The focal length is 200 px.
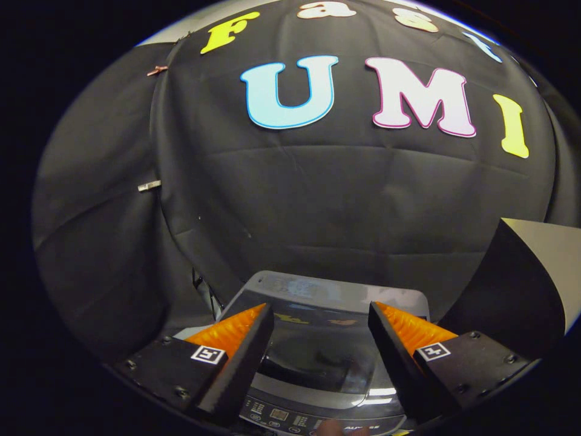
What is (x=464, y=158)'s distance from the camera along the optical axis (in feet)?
1.377

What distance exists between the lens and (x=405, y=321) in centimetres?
9.4

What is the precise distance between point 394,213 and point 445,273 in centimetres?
38.0

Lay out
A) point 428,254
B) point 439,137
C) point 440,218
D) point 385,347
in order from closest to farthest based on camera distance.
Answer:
point 385,347
point 439,137
point 440,218
point 428,254

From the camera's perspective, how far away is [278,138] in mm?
579

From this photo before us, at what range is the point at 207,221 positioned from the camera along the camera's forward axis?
2.698 feet

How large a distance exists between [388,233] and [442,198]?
23.0 cm

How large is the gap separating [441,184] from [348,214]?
329 mm

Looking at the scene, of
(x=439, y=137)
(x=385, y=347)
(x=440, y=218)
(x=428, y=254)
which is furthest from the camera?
(x=428, y=254)

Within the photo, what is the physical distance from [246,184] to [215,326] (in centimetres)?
60.8

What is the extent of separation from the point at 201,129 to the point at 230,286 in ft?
2.775

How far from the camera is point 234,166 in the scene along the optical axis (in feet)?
2.143

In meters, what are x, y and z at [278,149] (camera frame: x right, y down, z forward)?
(-0.043, -0.248, 0.592)

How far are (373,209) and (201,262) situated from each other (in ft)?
2.771

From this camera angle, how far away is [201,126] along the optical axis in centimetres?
63.2

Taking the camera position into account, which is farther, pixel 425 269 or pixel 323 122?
pixel 425 269

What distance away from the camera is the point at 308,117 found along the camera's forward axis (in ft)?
1.739

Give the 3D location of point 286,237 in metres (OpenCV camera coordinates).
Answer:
(-0.015, 0.077, 0.696)

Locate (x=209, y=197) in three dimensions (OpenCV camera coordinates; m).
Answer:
(-0.328, -0.098, 0.753)

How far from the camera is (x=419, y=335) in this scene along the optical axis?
0.074 m

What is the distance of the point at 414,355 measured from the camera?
5.7 centimetres

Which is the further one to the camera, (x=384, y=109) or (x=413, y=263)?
(x=413, y=263)
